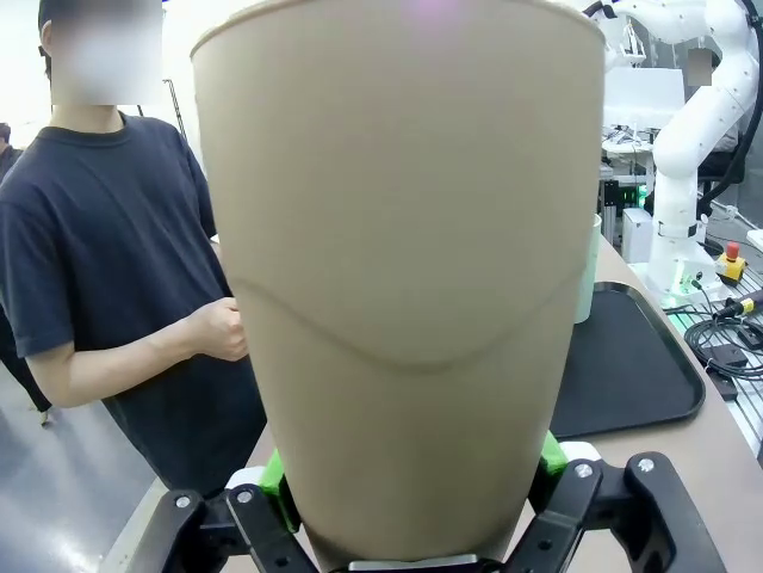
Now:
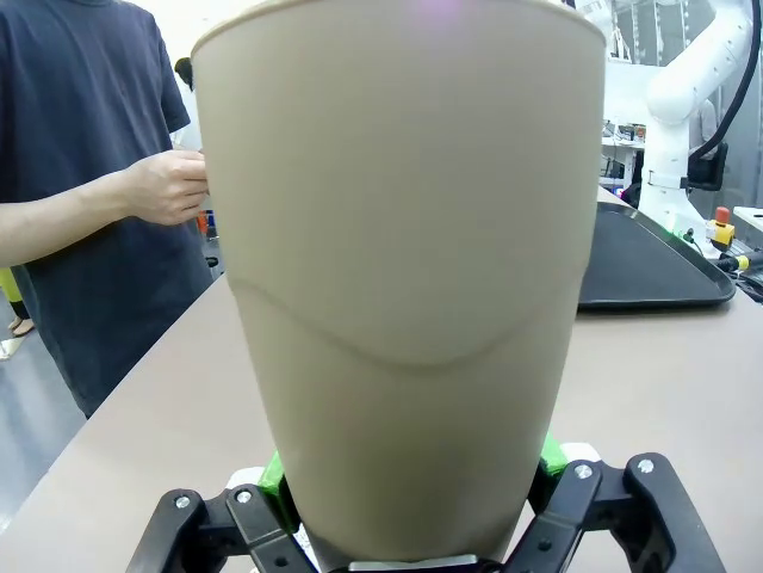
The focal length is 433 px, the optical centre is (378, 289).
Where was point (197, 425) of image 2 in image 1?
hidden
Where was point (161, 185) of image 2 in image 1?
[223, 336]
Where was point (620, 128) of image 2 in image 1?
[639, 133]
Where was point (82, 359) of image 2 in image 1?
[169, 457]
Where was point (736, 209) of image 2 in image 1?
[749, 235]
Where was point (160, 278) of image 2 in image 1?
[226, 385]
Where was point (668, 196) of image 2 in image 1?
[677, 245]
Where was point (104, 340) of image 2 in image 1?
[186, 442]
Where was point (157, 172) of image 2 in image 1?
[219, 325]
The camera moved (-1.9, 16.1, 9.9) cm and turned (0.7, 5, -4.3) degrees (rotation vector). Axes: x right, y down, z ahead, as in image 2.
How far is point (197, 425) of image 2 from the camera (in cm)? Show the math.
Match in image 1: hidden, so can't triangulate
Depth: about 24.9 cm
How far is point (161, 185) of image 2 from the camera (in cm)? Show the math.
Match in image 1: (223, 336)
Lens distortion: too large to triangulate
Depth: about 42.3 cm
